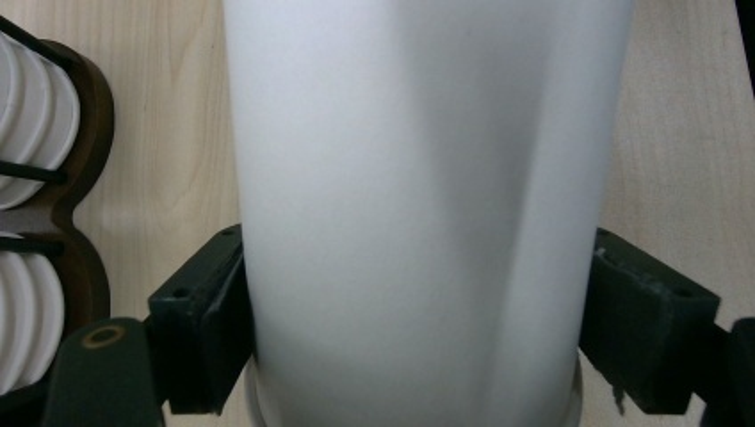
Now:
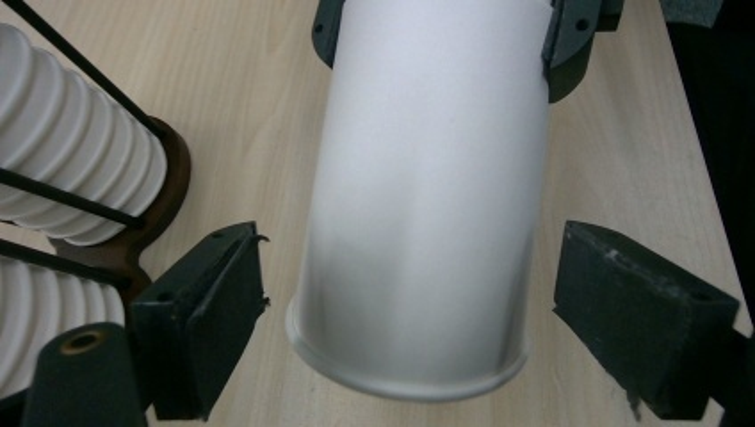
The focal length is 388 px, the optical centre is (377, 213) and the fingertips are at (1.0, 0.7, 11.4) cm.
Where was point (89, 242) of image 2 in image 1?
[4, 205]
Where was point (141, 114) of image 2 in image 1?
[29, 39]
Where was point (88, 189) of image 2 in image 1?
out of view
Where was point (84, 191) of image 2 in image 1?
out of view
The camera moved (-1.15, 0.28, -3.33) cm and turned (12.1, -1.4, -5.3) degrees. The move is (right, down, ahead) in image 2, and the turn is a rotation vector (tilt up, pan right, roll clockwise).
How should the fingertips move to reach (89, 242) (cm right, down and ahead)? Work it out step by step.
In image 1: (4, 205)
Lens distortion: small
With the camera's turn undone = (4, 205) rotated by (-12.1, 1.4, 5.3) degrees = (17, 253)
Disparity in x = 17 − 89 = -72 px
Pixels from centre = 17 − 377 = -360 px
Depth = (focal length × move right − pixels from centre × move ahead) / disparity = (388 × (-1.15) − (-360) × (-3.33)) / (-72) = (-446.2 − 1198.8) / (-72) = -1645 / (-72) = 22.8 cm
Right of the camera ≈ -17.1 cm
Down from the camera ≈ 1.7 cm
Offset = (right, down, depth) − fingertips = (-17.1, 1.7, 22.8) − (1.0, 0.7, 11.4) = (-18.1, 1.0, 11.4) cm
Between the fingers? no
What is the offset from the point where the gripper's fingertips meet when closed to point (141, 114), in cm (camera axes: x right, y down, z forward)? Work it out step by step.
In image 1: (29, 39)
Lens distortion: small
With the camera's turn undone = (29, 39) rotated by (-12.1, 1.4, 5.3) degrees = (82, 105)
Disparity in x = 82 − 141 = -59 px
Pixels from centre = 82 − 377 = -295 px
Depth = (focal length × move right − pixels from centre × move ahead) / disparity = (388 × (-1.15) − (-295) × (-3.33)) / (-59) = (-446.2 − 982.35) / (-59) = -1428.55 / (-59) = 24.2 cm
Right of the camera ≈ -14.9 cm
Down from the camera ≈ -6.3 cm
Offset = (right, down, depth) − fingertips = (-14.9, -6.3, 24.2) − (1.0, 0.7, 11.4) = (-15.9, -7.0, 12.8) cm
Between the fingers? no
